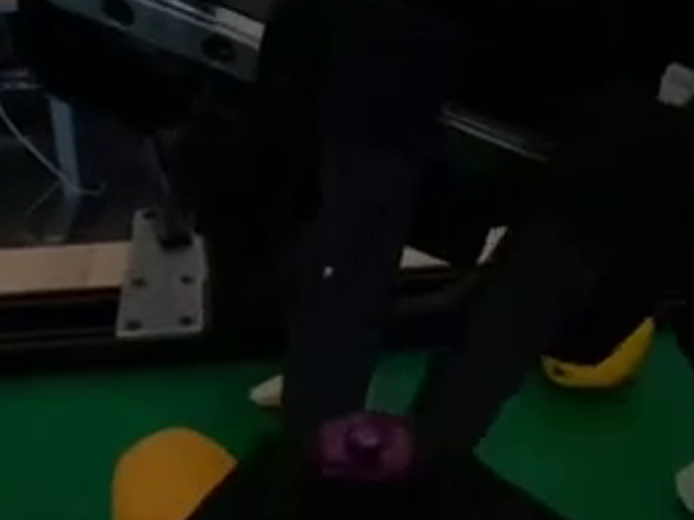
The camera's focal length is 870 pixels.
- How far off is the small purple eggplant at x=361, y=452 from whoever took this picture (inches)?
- It's about 3.8 inches away.
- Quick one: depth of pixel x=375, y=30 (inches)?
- It's 5.4 inches away.
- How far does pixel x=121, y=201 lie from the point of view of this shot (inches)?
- Depth: 108.9 inches.
